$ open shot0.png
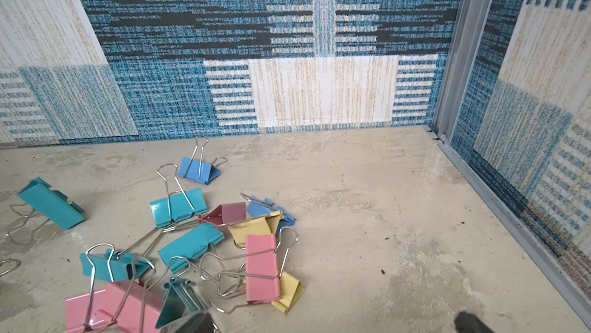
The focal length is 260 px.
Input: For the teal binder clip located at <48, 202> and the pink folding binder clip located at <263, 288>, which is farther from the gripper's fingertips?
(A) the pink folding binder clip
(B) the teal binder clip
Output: B
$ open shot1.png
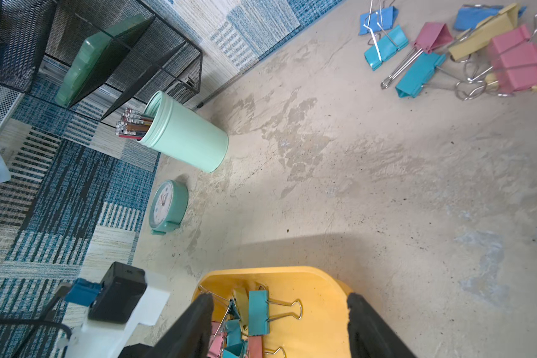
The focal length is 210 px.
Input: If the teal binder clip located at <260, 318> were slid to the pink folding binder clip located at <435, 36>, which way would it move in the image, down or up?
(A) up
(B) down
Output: A
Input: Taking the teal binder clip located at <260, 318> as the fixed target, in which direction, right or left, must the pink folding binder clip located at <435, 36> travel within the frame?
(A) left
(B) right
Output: A
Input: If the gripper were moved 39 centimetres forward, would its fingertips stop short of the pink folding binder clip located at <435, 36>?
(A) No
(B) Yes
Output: A
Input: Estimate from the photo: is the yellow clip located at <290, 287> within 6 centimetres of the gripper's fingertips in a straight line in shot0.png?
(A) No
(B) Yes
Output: A
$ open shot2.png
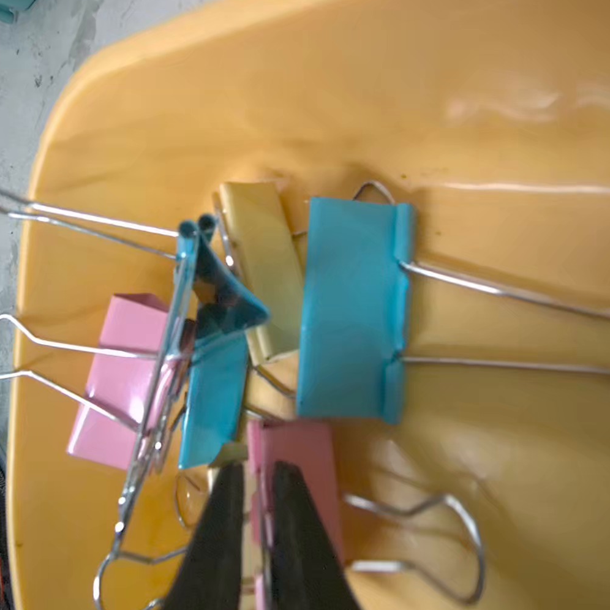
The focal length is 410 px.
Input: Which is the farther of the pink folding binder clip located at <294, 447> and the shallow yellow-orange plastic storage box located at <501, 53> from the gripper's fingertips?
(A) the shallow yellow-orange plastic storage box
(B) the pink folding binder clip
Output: A
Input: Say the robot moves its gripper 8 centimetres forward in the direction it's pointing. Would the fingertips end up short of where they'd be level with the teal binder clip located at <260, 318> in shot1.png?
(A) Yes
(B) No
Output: A
